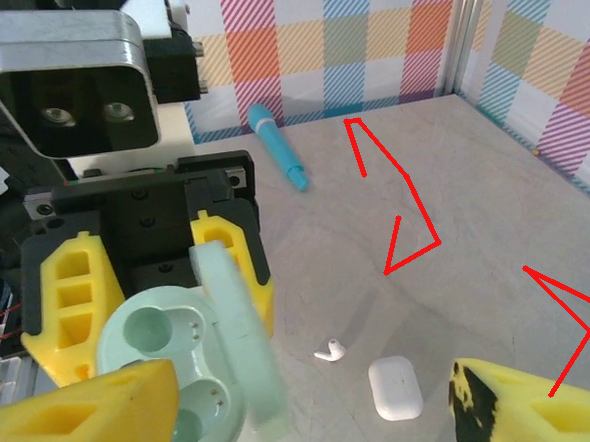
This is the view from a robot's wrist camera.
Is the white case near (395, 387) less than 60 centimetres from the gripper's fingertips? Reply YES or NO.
YES
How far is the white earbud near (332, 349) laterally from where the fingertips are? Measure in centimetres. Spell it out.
right by two centimetres
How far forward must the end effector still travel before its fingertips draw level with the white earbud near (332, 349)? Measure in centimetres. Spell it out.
twenty-four centimetres
